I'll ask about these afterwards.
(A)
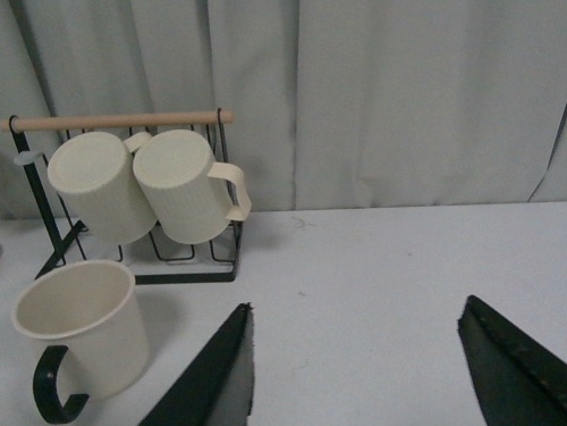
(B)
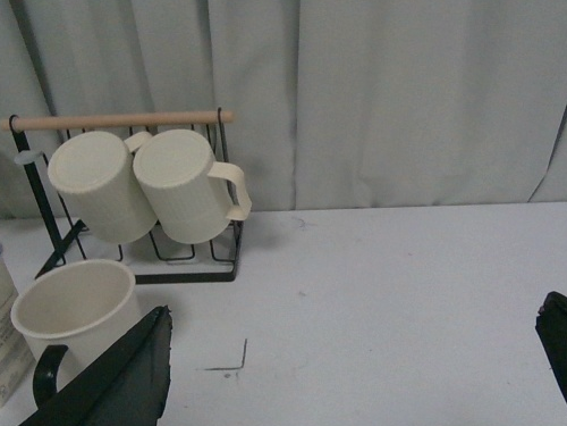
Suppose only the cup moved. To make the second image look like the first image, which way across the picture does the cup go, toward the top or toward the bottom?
toward the bottom

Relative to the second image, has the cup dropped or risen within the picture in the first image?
dropped

